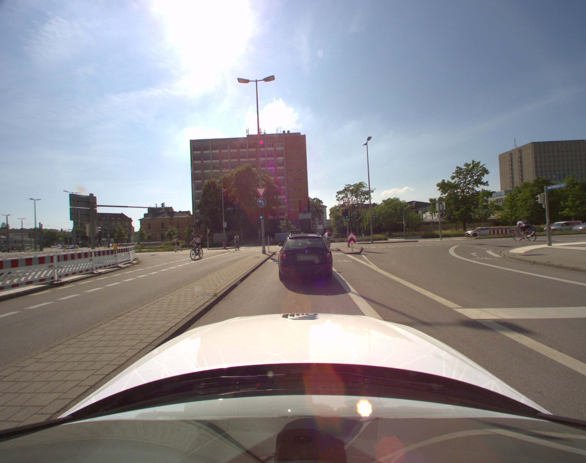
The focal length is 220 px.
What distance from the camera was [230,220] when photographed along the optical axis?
165 ft

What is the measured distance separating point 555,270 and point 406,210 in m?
36.7

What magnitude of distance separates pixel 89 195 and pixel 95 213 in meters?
1.72

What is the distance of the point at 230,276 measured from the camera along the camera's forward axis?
7267mm

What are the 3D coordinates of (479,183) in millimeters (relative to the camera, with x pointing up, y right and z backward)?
(9530, 37379, -45002)

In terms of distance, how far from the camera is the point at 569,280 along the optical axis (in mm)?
6110

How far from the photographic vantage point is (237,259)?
13.1m

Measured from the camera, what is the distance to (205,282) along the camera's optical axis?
643cm

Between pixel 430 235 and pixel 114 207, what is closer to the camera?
pixel 114 207

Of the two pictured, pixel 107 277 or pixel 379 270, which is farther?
pixel 107 277

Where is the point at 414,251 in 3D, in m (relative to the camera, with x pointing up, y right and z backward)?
(-1.38, 7.65, -14.31)

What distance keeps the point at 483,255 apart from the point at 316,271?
35.5ft

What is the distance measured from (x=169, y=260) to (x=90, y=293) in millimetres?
10310

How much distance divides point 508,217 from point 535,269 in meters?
53.9

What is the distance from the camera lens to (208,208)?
5242 cm

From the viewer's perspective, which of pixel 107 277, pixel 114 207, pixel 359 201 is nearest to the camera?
pixel 107 277

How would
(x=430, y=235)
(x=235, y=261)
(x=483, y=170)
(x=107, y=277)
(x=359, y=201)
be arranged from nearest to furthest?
(x=107, y=277) → (x=235, y=261) → (x=430, y=235) → (x=483, y=170) → (x=359, y=201)

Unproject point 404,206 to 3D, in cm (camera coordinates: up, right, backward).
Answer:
(443, 2060, -4204)

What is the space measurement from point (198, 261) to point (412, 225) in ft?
145

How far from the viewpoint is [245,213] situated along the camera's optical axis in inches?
2063

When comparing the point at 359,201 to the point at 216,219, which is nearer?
the point at 216,219

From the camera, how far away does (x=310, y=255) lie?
6.38m

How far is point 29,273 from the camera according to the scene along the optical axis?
13.0 metres
